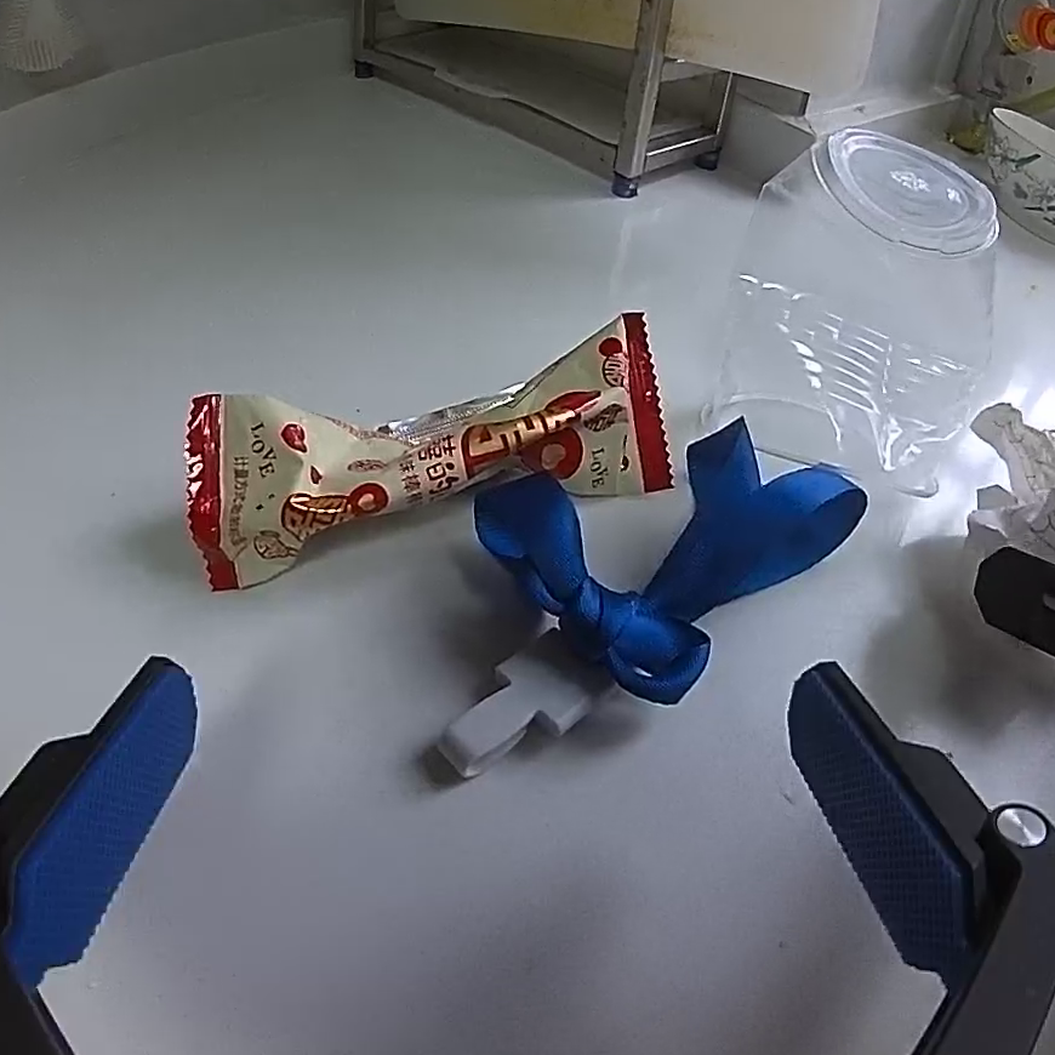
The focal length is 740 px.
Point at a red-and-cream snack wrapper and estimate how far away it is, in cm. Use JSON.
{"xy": [422, 452], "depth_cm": 16.4}
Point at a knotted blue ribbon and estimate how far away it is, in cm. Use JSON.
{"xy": [617, 620], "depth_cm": 14.9}
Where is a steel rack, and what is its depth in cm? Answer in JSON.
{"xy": [531, 10], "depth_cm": 31.2}
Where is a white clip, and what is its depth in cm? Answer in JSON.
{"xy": [513, 719], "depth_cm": 14.3}
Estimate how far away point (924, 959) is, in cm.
5.9
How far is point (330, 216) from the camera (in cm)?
28.9
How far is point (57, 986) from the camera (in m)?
0.097
